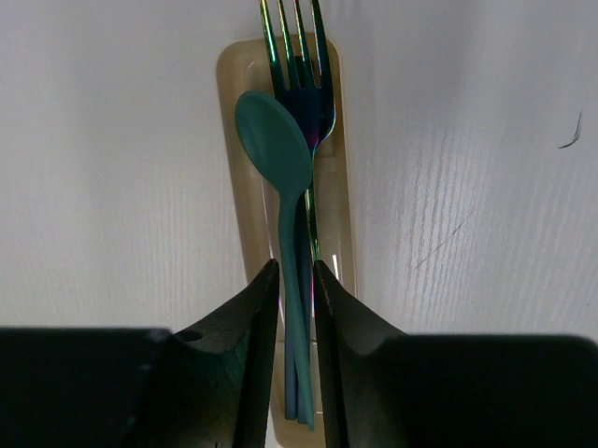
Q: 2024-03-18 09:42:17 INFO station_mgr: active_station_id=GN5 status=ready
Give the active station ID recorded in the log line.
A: The ID is GN5.
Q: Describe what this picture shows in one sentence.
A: A dark two-fingered gripper is positioned over a narrow beige tray holding a teal spoon and shiny, dark iridescent cutlery, including a fork, on a pale surface with a few dark marks.
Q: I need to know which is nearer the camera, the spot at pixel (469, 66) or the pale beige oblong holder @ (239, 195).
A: spot at pixel (469, 66)
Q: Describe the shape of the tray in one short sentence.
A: It is a long, narrow rectangle with rounded corners.
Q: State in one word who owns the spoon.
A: Unknown
